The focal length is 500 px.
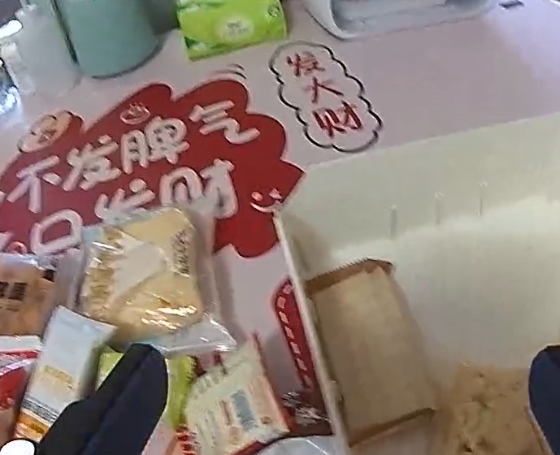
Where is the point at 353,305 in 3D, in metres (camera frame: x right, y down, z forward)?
(0.049, 0.052, 0.331)

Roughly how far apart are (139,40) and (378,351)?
0.502m

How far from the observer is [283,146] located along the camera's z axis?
47.3 centimetres

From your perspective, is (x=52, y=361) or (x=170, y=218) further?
(x=170, y=218)

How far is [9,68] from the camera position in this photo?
23.42 inches

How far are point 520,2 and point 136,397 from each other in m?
0.736

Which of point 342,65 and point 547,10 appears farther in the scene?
point 547,10

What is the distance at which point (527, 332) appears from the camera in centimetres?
31.0

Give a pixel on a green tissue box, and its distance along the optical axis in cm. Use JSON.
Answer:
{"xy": [228, 13], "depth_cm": 57.0}

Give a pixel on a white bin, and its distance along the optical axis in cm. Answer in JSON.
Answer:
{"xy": [509, 131], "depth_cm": 32.6}

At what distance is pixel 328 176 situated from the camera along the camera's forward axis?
1.070 feet

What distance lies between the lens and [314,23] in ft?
2.061

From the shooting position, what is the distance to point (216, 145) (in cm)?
48.9

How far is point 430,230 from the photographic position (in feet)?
1.237

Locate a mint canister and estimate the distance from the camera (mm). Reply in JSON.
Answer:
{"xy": [105, 15], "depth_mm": 552}

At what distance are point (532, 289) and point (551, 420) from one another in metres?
0.269

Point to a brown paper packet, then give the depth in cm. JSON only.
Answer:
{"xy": [369, 348], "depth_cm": 30.8}

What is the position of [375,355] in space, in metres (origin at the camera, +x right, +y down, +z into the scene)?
(0.059, 0.081, 0.304)

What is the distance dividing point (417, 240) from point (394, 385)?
127 mm

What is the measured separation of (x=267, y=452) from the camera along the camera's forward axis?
0.272 meters

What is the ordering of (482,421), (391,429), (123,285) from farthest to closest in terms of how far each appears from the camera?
(123,285), (391,429), (482,421)
